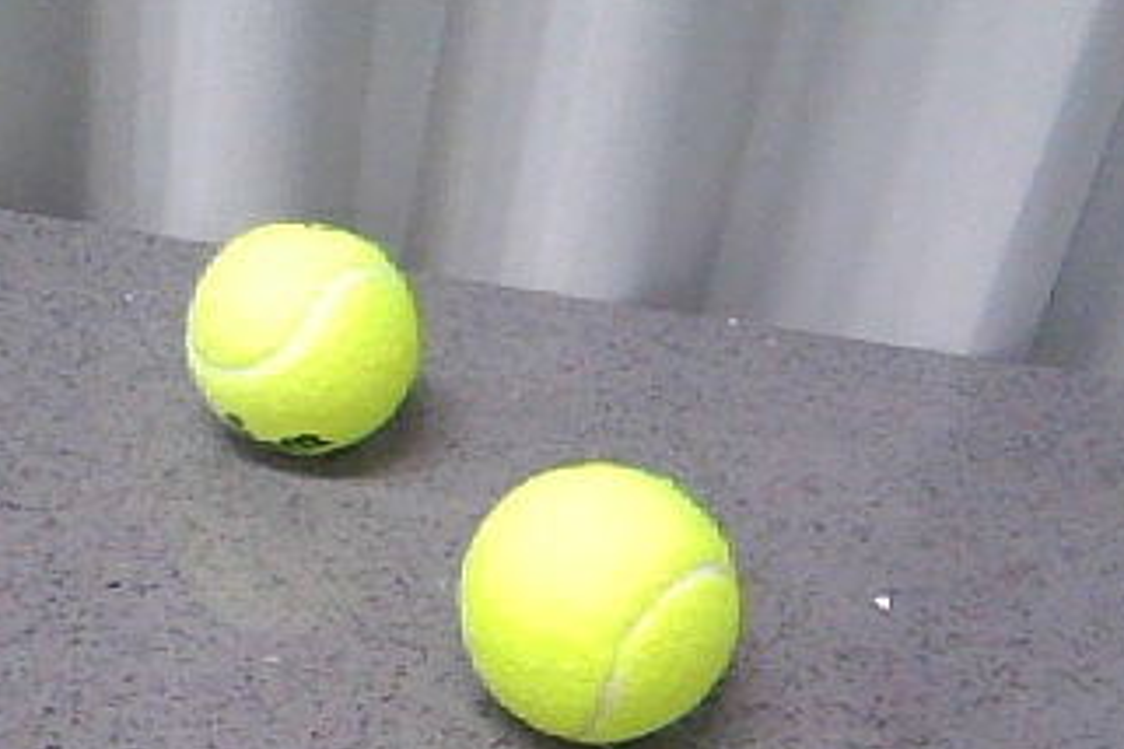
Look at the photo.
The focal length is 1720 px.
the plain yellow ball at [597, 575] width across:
6.5 cm
